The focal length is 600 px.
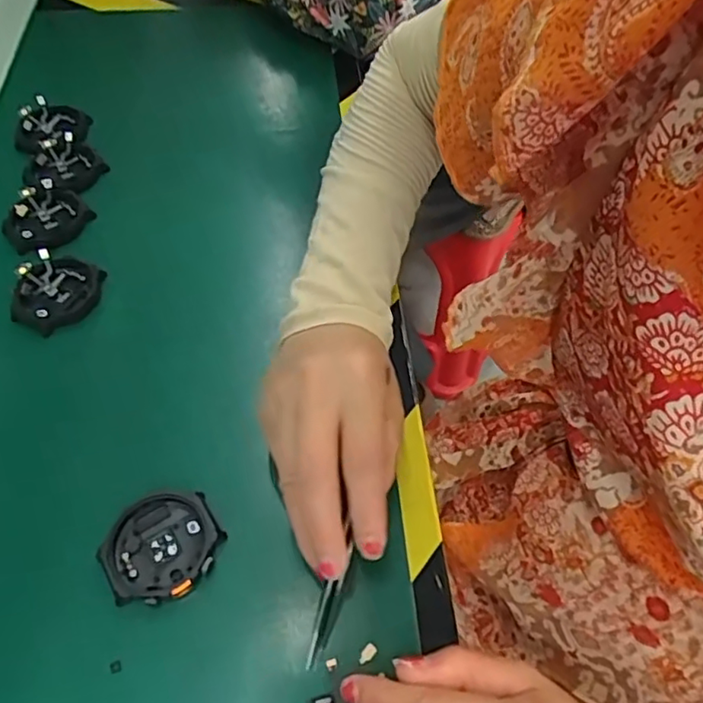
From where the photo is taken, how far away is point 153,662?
26.4 centimetres

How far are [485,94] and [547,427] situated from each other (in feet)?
0.801

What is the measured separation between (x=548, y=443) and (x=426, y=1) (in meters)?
0.370

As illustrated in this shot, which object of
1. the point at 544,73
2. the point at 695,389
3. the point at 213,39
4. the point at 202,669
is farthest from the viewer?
the point at 213,39

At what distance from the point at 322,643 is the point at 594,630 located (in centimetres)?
19.3

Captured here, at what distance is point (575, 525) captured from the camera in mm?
379

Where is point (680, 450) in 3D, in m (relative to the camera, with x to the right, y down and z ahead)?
(0.125, 0.037, 0.229)

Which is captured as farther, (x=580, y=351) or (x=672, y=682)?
(x=672, y=682)

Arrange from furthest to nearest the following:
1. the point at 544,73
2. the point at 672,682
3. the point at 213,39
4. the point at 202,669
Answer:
the point at 213,39 > the point at 672,682 > the point at 202,669 > the point at 544,73

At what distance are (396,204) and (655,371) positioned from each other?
0.185 meters

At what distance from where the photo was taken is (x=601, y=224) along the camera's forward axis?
0.249 m

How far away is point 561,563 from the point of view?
0.382 m

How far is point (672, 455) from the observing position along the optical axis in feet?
0.759

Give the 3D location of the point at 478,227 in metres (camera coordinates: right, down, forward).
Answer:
(0.182, -0.177, 0.852)

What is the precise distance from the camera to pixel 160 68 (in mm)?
574

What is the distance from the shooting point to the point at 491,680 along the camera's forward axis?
24.8 centimetres

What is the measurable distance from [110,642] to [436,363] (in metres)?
0.886

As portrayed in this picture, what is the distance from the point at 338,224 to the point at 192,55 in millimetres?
330

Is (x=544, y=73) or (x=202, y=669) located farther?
(x=202, y=669)

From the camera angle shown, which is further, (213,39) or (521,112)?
(213,39)

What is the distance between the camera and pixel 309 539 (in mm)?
261

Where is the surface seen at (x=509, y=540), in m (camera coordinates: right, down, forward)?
(0.110, 0.132, 0.425)

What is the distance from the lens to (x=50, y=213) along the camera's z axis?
15.87 inches
